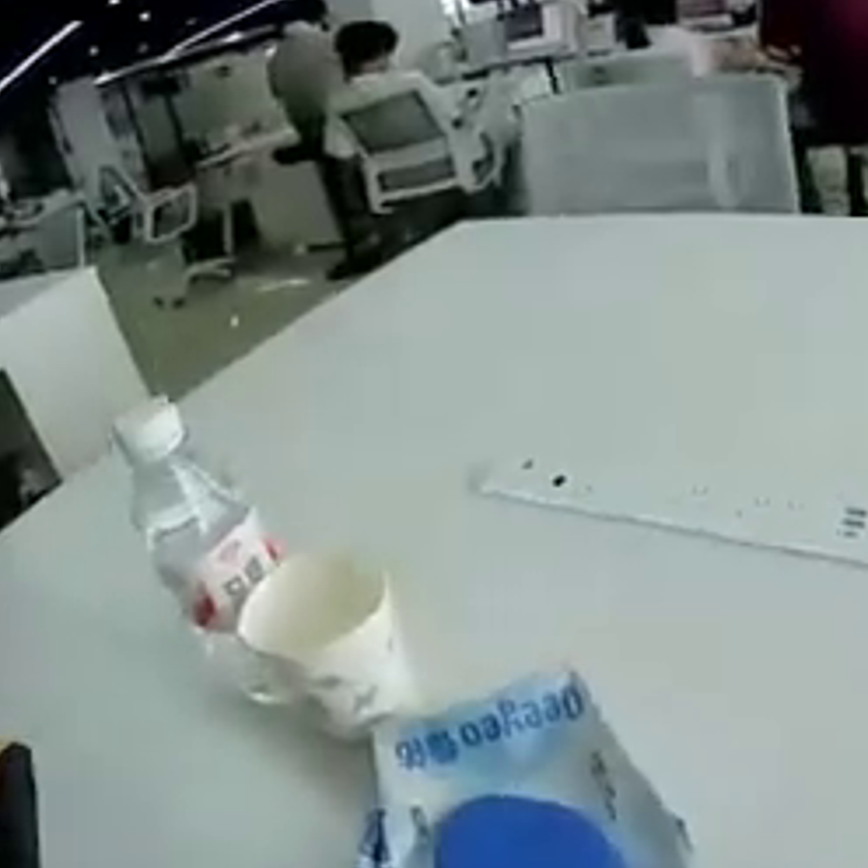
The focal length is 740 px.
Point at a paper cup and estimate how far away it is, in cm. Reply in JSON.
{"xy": [316, 624], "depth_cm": 33.3}
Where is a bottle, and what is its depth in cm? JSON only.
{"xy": [208, 544], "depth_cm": 34.1}
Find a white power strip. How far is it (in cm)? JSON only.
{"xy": [824, 526], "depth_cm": 40.0}
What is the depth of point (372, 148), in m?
2.765
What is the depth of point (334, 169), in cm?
320.8
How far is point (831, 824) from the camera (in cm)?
24.8
